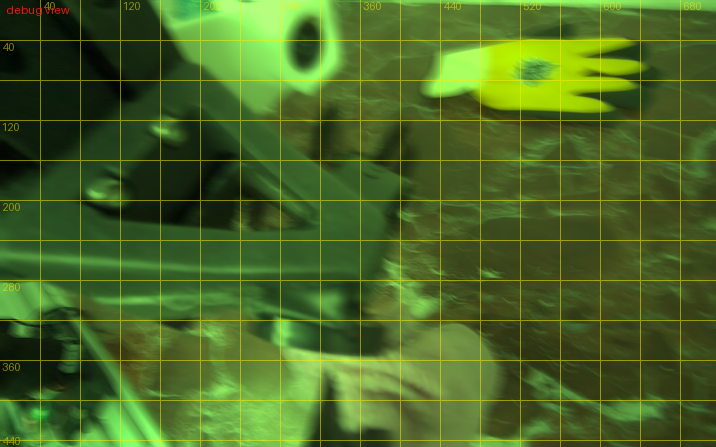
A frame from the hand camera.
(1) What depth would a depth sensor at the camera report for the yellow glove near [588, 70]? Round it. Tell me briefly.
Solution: Depth: 13 inches.
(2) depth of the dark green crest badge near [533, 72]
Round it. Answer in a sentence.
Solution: It's 13 inches away.
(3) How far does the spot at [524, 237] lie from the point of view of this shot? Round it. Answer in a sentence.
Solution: That's 11 inches.
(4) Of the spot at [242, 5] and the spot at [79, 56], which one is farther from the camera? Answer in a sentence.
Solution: The spot at [242, 5] lies farther out.
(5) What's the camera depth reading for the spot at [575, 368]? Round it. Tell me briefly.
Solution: 9 inches or so.
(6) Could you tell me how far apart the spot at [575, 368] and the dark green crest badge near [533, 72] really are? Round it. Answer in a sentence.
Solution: That's roughly 12 inches.
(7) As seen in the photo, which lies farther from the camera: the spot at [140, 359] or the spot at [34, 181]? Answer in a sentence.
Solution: The spot at [140, 359] is the more distant one.
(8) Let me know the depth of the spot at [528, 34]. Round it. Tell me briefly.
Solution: Roughly 15 inches from the viewpoint.
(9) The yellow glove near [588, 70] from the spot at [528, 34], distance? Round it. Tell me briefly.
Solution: Straight line: 4 inches.
